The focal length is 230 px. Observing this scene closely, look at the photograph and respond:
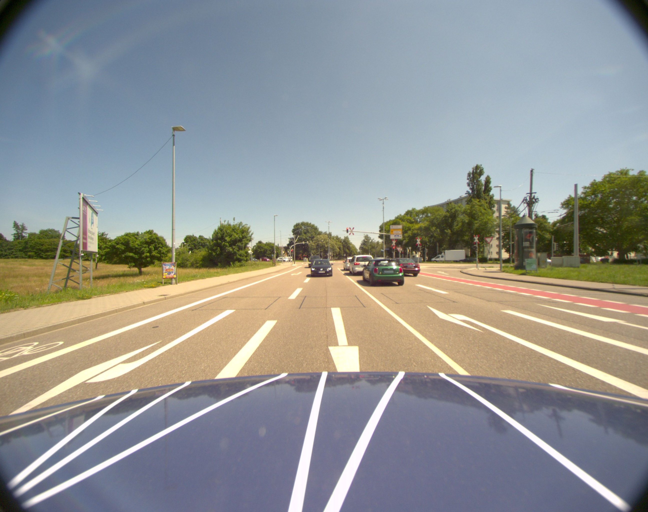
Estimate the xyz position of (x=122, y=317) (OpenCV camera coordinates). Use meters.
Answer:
(-5.97, 1.72, 6.72)

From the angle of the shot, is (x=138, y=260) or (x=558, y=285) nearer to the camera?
(x=558, y=285)

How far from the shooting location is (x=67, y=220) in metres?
16.3

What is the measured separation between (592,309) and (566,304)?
78 centimetres

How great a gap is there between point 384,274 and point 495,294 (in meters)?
4.70

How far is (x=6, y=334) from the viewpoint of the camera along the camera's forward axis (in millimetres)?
4931

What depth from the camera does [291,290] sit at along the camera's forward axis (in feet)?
37.6

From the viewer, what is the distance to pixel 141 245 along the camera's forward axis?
32.9 metres

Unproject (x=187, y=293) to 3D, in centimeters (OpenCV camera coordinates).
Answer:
(-633, 160, 1044)

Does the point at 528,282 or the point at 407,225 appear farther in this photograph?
the point at 407,225

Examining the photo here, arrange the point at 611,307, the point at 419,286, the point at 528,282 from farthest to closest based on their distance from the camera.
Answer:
the point at 528,282
the point at 419,286
the point at 611,307

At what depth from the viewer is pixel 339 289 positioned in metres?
11.5

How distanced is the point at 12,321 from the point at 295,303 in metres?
7.46

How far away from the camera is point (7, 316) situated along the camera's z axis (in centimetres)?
616

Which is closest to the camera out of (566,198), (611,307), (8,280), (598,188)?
(611,307)

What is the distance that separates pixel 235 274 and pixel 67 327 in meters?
16.3

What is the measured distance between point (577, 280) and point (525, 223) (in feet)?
28.3

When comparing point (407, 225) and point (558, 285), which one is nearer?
point (558, 285)

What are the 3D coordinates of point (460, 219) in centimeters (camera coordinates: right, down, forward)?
(3443, -992, 5783)

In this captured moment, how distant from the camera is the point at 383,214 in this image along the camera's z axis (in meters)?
49.5

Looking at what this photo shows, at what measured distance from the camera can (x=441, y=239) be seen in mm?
67347

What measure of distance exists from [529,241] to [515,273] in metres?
3.93

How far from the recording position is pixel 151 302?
8.36 meters
